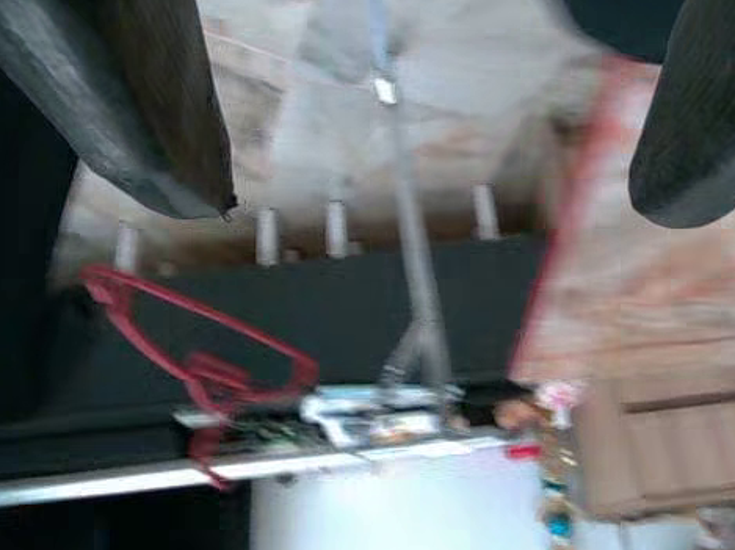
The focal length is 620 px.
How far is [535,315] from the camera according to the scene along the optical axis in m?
0.537

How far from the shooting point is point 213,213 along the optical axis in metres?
0.101

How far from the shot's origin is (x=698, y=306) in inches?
20.80

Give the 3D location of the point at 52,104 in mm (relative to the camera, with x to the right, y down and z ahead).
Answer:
(-33, -18, 67)

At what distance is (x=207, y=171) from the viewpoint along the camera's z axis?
0.094 m

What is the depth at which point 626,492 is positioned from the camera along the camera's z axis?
43.27 inches

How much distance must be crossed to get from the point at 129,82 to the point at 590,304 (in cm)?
49.3

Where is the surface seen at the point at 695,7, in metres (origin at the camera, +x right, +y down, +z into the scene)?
(0.042, -0.034, 0.076)

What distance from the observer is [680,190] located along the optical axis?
0.279 ft

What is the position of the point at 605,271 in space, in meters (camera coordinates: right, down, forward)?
(0.173, -0.003, 0.444)

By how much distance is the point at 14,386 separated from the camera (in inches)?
36.64

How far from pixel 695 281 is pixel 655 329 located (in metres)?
0.133

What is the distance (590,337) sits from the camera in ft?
1.990

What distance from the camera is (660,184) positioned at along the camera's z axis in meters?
0.090

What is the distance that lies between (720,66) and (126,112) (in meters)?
0.067
